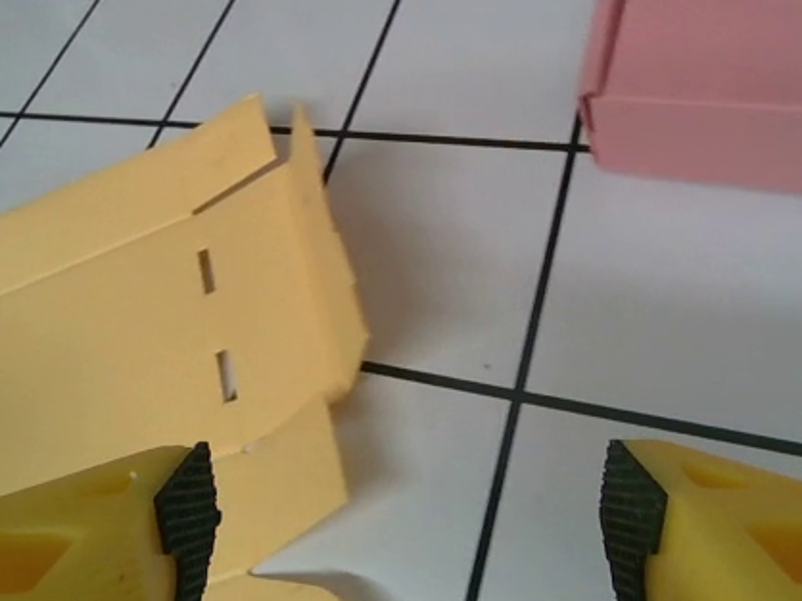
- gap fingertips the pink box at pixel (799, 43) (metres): 0.210
